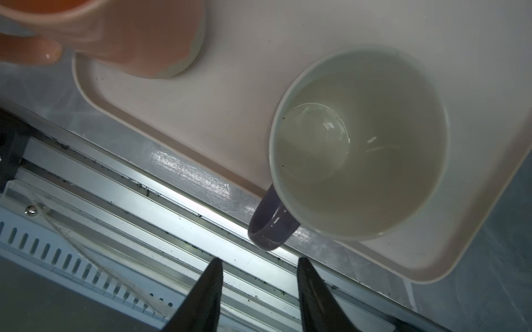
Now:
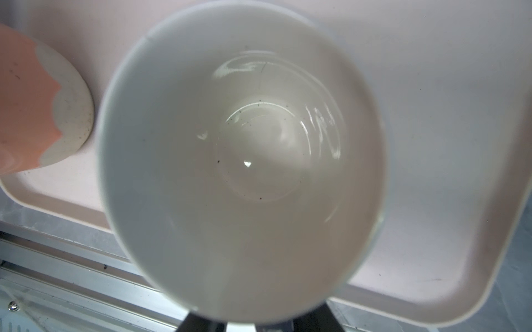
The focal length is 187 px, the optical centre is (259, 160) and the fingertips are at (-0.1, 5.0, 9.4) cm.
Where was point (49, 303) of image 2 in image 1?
[76, 215]
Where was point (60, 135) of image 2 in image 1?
[185, 56]
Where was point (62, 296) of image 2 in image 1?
[91, 212]
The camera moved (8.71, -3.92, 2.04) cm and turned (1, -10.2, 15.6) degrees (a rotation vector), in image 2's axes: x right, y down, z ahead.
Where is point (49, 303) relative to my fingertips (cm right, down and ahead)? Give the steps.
In image 1: (76, 215)
Lens distortion: small
Without the rotation = (76, 215) rotated by (-1, 10.2, -15.6) degrees = (149, 248)
Shift in x = 149 - 49 = 100 px
Pixels from centre = 149 - 259 = -110 px
Depth = (focal length * move right - pixels from centre * move ahead) / shift = (187 * 8.71 - (-110) * 2.04) / 100 = (1628.77 - (-224.4)) / 100 = 1853.17 / 100 = 18.5 cm
Right of the camera: about -20.8 cm
Down from the camera: about 13.3 cm
From the fingertips = (right, down, depth) - fingertips = (-20.8, 13.3, 18.5) - (-0.1, 5.0, 9.4) = (-20.7, 8.3, 9.1) cm
Between the fingers? no
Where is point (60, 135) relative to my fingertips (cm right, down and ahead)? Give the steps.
In image 1: (185, 56)
Lens distortion: small
Without the rotation = (185, 56) rotated by (-1, 10.2, -15.6) degrees = (199, 84)
Shift in x = 199 - 60 = 139 px
Pixels from centre = 199 - 259 = -60 px
Depth = (focal length * move right - pixels from centre * move ahead) / shift = (187 * 8.71 - (-60) * 2.04) / 139 = (1628.77 - (-122.4)) / 139 = 1751.17 / 139 = 12.6 cm
Right of the camera = (x - centre x) * depth / focal length = (60 - 259) * 12.6 / 187 = -13.4 cm
Down from the camera = (y - centre y) * depth / focal length = (135 - 160) * 12.6 / 187 = -1.7 cm
From the fingertips = (right, down, depth) - fingertips = (-13.4, -1.7, 12.6) - (-0.1, 5.0, 9.4) = (-13.3, -6.7, 3.2) cm
Between the fingers? no
